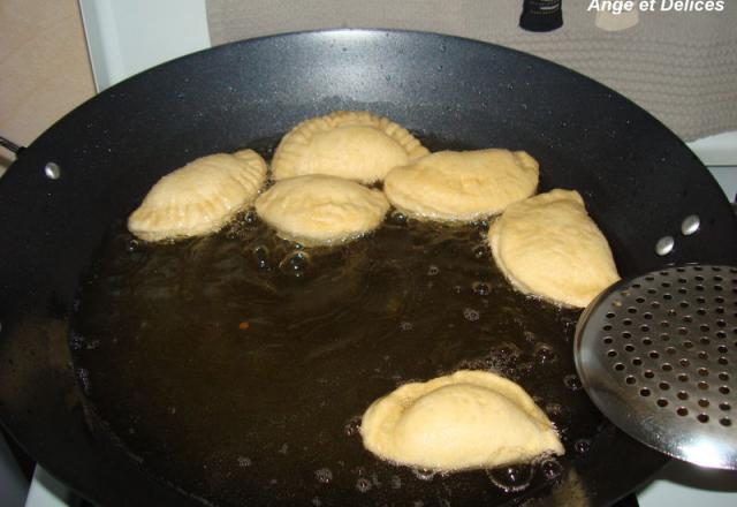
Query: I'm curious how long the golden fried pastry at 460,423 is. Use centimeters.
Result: About 9.6 cm, I think.
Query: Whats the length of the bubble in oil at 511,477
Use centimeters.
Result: Around 2.2 cm, longest side.
